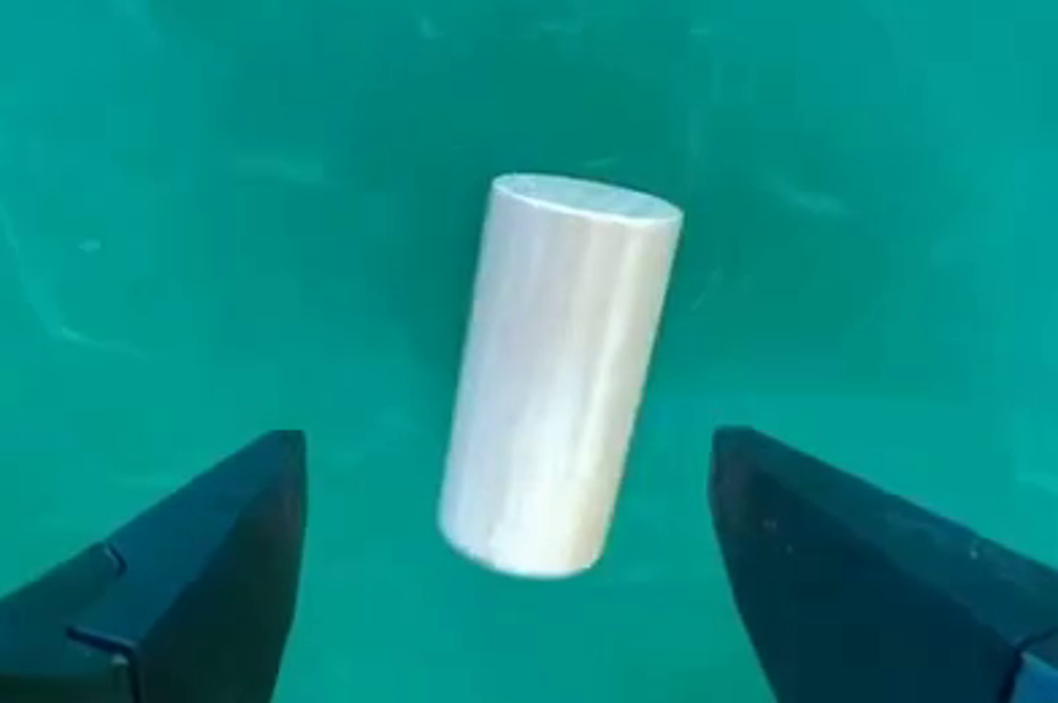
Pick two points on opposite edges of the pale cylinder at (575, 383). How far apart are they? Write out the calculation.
Real span ≈ 2.9 cm
Opposite edges: (463, 358), (642, 398)
Span in pixels = sqrt((642 - 463)^2 + (398 - 358)^2) = 183 px
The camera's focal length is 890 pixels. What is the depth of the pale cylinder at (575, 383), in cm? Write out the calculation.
Depth = focal length * real span / span in pixels = 890 * 2.9 / 183 = 14.1 cm
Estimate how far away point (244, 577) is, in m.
0.080
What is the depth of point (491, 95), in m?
0.156
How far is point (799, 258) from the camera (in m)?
0.155
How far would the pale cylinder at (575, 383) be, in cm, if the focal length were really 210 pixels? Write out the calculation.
Depth = focal length * real span / span in pixels = 210 * 2.9 / 183 = 3.3 cm
